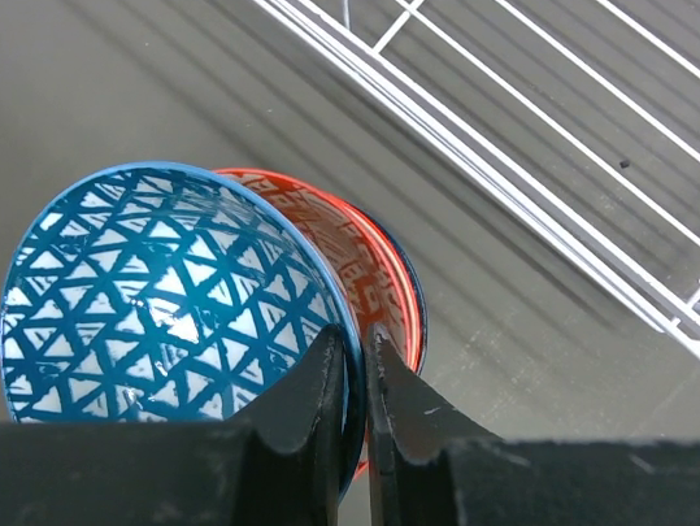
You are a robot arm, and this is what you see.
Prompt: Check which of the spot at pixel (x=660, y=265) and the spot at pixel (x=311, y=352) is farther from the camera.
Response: the spot at pixel (x=660, y=265)

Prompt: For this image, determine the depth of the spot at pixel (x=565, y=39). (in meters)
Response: 0.263m

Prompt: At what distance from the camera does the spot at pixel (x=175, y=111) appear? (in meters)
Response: 0.284m

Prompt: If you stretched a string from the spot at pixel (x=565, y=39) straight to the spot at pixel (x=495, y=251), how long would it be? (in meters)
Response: 0.116m

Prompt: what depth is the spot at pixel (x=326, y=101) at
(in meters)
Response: 0.275m

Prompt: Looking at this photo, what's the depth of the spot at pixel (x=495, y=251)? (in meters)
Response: 0.263m

